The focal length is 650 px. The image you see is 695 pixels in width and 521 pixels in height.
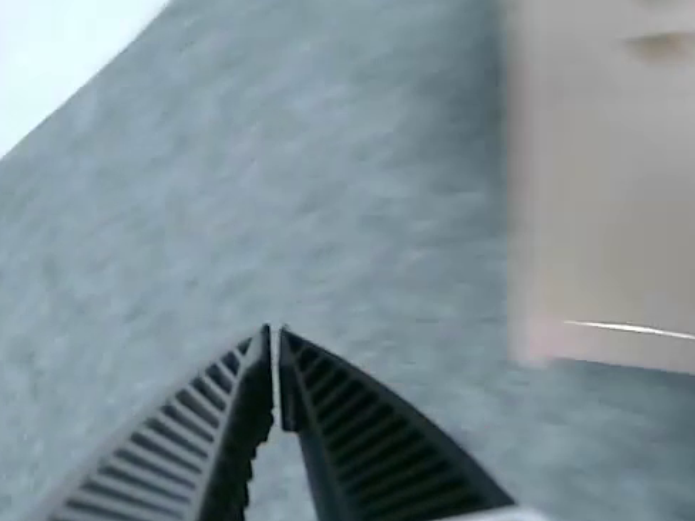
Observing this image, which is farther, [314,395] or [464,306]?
[464,306]

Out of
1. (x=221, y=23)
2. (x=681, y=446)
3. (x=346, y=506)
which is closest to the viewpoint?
(x=346, y=506)

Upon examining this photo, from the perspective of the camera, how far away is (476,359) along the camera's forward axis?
0.234 m

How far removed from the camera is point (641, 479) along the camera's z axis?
20.8 cm

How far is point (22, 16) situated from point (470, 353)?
244 millimetres

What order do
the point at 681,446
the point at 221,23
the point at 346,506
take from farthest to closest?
1. the point at 221,23
2. the point at 681,446
3. the point at 346,506

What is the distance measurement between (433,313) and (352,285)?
3.4 centimetres

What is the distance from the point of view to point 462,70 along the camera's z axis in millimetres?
246

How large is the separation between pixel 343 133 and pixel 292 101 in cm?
2.9

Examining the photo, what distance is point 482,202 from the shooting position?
23.6 centimetres

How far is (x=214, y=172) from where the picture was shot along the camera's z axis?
0.931 ft

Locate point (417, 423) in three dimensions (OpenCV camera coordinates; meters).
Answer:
(0.011, 0.025, 0.099)

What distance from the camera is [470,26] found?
24.6cm

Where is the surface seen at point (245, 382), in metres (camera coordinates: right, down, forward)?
(-0.017, 0.020, 0.108)

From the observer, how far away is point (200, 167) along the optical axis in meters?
0.289

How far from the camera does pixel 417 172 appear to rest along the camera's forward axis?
0.807ft

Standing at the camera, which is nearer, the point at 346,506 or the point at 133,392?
the point at 346,506

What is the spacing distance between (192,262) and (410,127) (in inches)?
4.44

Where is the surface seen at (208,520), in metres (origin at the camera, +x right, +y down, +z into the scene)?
(-0.018, 0.033, 0.083)

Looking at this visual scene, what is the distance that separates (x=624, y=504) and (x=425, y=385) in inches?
2.84

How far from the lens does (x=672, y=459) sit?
0.675 feet

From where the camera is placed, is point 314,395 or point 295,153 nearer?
point 314,395

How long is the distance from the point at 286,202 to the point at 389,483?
18.9cm
